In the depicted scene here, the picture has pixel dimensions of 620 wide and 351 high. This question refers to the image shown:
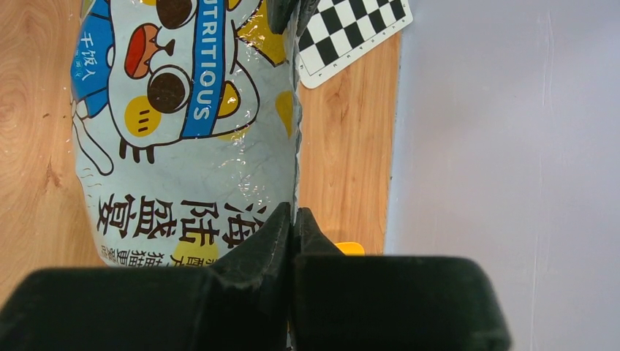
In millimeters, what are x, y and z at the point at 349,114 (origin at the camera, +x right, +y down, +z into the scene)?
(72, -100, 531)

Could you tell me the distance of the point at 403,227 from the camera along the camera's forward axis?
591 mm

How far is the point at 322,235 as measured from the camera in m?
0.104

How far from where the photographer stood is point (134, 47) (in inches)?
6.94

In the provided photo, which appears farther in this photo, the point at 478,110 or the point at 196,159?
the point at 478,110

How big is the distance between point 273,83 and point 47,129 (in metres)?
0.254

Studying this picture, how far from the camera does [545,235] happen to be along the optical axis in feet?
1.400

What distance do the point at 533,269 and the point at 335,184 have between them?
0.304m

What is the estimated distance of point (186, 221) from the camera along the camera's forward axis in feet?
0.540

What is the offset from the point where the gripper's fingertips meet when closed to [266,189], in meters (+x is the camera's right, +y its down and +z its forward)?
(-0.014, -0.010, 0.007)

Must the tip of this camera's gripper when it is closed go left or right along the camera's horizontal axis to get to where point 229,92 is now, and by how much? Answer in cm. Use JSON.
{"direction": "left", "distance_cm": 3.4}

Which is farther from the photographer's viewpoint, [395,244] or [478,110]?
[395,244]

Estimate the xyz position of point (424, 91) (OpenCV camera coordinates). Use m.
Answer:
(0.223, -0.157, 0.594)

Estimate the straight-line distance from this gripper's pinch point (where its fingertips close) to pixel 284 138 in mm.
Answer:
37

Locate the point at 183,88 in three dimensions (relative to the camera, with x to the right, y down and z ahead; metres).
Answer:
(-0.065, -0.046, 0.166)

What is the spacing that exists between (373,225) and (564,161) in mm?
296

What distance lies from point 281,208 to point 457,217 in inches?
18.30

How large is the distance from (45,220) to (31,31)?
16.9cm

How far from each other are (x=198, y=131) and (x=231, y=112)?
20 mm

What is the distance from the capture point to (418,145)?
1.930 feet

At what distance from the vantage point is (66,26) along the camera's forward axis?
0.291 meters

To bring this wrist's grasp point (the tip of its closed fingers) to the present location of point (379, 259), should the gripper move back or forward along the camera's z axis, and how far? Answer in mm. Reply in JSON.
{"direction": "back", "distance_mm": 115}

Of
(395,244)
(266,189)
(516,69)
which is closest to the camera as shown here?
(266,189)

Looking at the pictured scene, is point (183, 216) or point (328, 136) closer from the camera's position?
point (183, 216)

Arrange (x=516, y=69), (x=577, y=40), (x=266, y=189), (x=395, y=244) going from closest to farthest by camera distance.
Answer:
(x=266, y=189) < (x=577, y=40) < (x=516, y=69) < (x=395, y=244)

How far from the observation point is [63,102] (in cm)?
29.0

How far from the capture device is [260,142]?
0.159 metres
